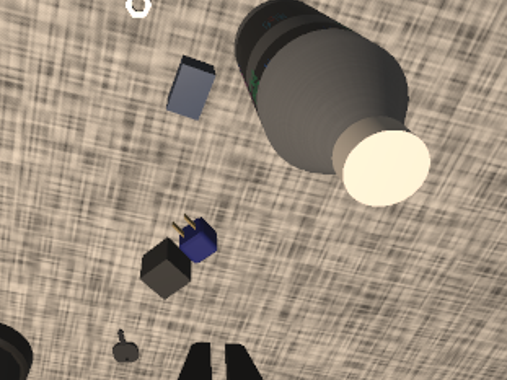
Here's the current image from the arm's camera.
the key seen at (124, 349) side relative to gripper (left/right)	left
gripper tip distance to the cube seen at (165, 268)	0.260 metres
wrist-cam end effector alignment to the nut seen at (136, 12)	left by 0.047 metres; up by 0.070 metres
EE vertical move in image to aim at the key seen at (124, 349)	down
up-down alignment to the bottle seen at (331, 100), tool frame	up by 0.051 metres
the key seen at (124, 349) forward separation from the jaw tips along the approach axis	0.253 metres
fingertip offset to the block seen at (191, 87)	left by 0.008 metres; up by 0.020 metres; forward by 0.216 metres
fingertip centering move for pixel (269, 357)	right by 0.074 metres; down by 0.276 metres
